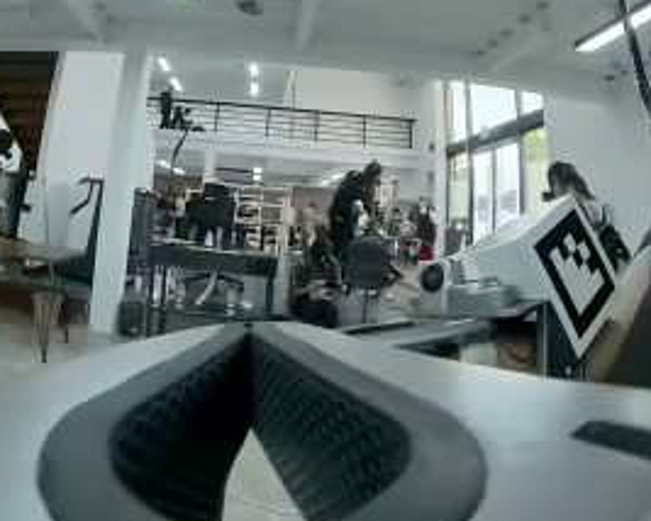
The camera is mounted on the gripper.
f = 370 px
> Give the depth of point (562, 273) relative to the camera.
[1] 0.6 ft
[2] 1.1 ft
1
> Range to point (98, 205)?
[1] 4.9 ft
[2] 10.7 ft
2
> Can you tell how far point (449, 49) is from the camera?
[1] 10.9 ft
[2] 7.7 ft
1
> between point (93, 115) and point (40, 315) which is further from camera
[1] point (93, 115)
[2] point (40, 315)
1
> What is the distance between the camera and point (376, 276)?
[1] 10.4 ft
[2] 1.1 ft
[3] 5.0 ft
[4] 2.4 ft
1
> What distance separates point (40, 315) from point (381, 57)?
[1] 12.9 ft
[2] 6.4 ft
1
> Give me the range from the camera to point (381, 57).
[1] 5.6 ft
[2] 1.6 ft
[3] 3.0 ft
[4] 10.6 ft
4
